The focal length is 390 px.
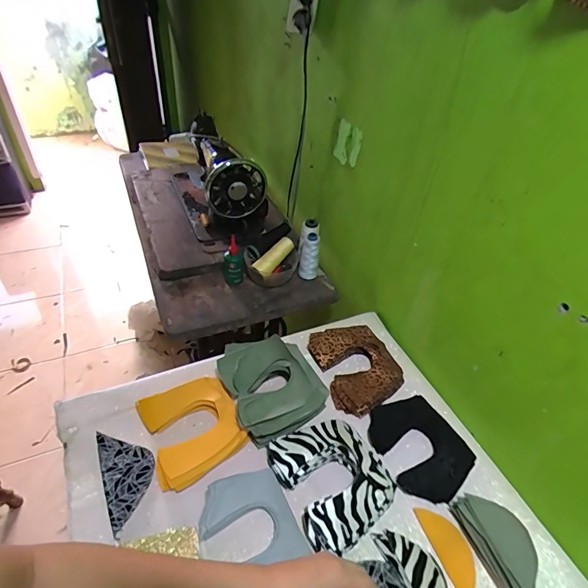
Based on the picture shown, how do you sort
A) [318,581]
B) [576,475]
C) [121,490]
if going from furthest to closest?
[121,490] → [576,475] → [318,581]

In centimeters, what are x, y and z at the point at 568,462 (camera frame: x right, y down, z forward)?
(34.7, 21.4, 48.9)

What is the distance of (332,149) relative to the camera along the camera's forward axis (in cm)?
87.0

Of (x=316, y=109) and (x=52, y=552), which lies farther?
(x=316, y=109)

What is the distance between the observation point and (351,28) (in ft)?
2.286

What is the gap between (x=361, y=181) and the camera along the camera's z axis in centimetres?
80.1

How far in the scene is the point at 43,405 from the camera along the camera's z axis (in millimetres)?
1373

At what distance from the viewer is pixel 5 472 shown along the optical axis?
1198 millimetres

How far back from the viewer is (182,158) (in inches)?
48.44

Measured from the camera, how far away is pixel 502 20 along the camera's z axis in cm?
44.8

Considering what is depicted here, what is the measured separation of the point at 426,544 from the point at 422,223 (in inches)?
18.78

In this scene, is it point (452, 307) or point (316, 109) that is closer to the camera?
point (452, 307)

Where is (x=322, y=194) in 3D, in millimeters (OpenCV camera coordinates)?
(69, -245, 949)

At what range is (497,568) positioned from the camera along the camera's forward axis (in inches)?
19.35

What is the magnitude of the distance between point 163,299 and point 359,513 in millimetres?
563

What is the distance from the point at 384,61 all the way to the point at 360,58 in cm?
6.9

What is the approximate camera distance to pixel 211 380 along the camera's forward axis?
653 millimetres

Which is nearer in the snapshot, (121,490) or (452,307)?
(121,490)

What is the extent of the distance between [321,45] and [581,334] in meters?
0.704

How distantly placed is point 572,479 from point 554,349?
166 millimetres

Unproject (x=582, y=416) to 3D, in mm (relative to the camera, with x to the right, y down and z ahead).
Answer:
(344, 146, 461)

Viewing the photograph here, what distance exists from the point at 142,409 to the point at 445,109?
637 millimetres

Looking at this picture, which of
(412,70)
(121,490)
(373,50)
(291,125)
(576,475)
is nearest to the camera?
(576,475)
